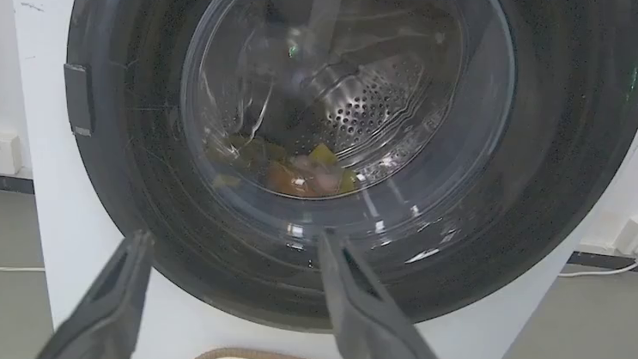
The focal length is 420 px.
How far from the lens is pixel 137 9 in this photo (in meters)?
0.34

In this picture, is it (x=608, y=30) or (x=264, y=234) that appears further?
(x=264, y=234)

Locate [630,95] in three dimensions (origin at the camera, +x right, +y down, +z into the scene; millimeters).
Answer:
(251, -67, 390)

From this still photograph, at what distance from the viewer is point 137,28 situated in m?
0.34

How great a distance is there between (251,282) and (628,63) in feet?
1.26

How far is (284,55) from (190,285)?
0.858 feet

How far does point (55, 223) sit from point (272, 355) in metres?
0.32

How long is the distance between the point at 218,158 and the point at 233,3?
6.09 inches

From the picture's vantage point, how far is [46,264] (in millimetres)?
451

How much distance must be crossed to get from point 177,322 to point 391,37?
0.42 m

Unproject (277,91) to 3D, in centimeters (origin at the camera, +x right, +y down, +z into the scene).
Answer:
(-4.4, -9.0, 44.2)

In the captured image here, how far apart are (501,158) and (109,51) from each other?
0.37 m

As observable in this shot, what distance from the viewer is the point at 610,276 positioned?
1230mm

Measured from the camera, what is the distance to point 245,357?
0.53 metres

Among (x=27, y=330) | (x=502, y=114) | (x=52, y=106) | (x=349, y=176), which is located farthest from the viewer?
(x=27, y=330)

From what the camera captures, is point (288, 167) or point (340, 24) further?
point (288, 167)

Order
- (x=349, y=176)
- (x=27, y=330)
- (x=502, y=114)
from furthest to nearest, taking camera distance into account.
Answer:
(x=27, y=330) > (x=349, y=176) > (x=502, y=114)

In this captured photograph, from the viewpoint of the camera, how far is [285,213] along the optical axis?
0.49m

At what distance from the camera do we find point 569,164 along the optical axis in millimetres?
424

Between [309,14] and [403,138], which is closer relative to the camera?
[309,14]

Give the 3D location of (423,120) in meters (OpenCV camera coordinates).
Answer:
(0.104, -0.059, 0.464)

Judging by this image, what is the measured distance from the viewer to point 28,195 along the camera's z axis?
97.7 centimetres

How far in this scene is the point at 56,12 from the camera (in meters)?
0.34
